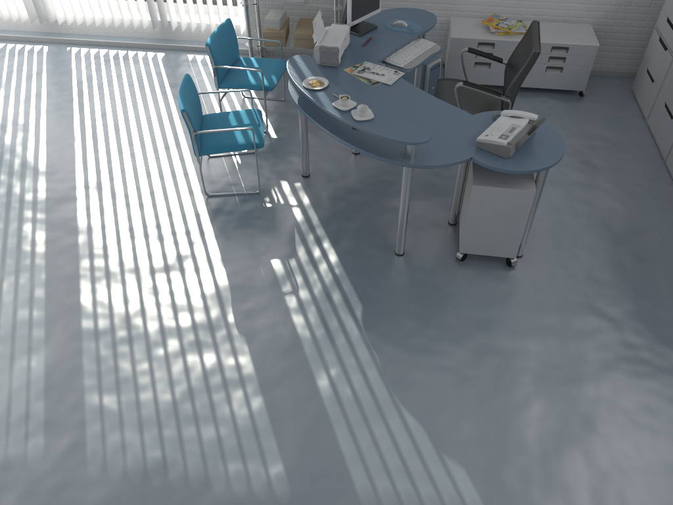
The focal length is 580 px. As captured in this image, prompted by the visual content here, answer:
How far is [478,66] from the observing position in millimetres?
5159

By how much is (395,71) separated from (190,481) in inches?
111

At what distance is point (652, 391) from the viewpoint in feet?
9.97

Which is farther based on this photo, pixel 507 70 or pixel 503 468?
pixel 507 70

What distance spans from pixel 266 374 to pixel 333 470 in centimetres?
64

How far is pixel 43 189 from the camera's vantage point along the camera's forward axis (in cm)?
427

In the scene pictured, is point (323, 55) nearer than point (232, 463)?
No

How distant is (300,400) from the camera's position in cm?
300

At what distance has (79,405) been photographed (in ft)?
9.80

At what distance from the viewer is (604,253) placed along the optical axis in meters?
3.77

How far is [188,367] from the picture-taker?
3.15 meters

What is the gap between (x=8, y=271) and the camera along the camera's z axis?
3673mm

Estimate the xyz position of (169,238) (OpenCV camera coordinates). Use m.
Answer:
(-1.12, -0.09, 3.89)

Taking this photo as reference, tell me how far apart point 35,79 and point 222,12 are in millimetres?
1871

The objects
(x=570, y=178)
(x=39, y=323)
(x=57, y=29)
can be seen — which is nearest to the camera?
(x=39, y=323)

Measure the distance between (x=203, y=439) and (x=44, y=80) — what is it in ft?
13.7

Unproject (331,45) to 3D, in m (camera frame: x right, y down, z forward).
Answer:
(-0.03, -1.40, 3.93)

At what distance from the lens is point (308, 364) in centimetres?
317

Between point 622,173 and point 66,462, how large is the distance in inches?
163

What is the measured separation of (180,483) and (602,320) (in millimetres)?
2458

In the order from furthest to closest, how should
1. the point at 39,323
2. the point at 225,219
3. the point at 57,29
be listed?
the point at 57,29 > the point at 225,219 > the point at 39,323

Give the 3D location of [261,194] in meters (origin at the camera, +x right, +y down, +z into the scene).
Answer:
(-0.54, -0.42, 4.22)

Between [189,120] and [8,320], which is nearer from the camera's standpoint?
[8,320]
